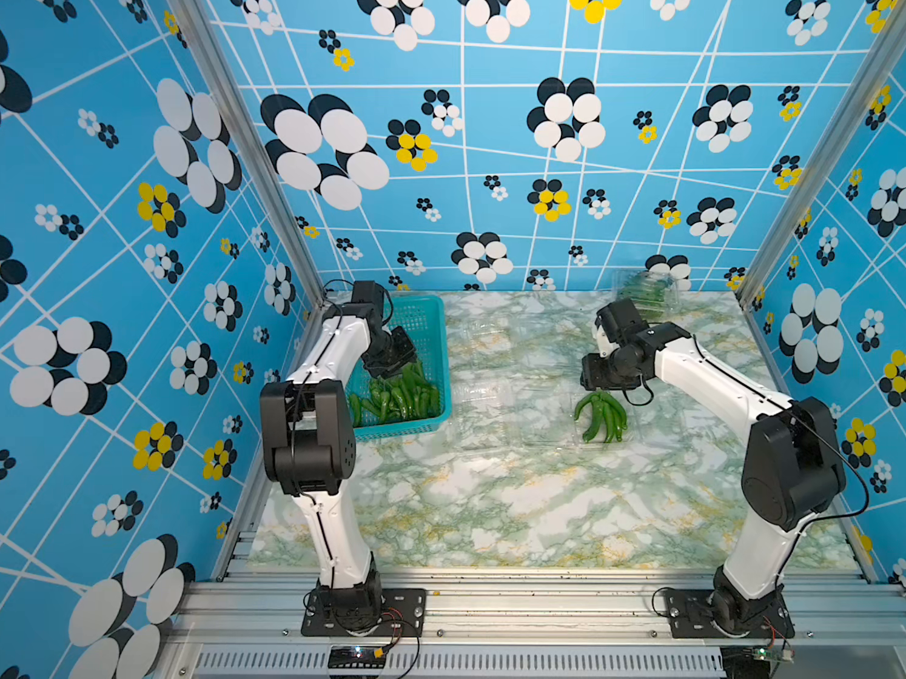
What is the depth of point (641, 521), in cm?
84.9
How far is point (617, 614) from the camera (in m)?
0.762
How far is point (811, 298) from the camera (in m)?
1.006
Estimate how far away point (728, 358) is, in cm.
108.7
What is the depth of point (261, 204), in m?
0.991
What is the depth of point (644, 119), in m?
0.904
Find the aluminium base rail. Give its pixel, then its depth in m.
(485, 621), 0.745 m
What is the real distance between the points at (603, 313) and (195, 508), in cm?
80.4
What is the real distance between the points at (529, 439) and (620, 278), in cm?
51.2
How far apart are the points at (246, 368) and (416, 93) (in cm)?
66.2
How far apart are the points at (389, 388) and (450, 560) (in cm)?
36.7
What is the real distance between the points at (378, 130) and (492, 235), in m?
0.354
